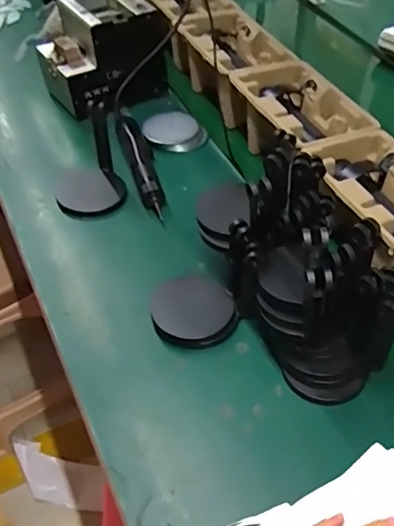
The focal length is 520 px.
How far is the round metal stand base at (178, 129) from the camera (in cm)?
89.5
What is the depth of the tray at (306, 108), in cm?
84.7
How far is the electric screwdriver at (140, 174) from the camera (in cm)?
82.1
